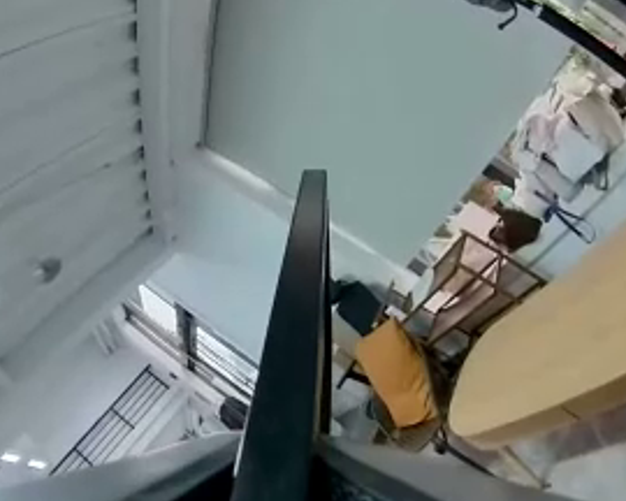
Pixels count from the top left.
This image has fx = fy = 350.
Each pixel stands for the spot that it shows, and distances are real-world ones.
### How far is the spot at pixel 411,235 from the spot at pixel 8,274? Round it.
269 cm.

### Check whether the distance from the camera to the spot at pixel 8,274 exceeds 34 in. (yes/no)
Yes.

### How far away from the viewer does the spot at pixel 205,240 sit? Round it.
309 cm.

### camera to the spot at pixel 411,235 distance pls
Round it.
221 cm.

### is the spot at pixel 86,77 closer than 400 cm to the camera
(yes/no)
Yes.

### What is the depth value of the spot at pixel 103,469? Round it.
7 cm.

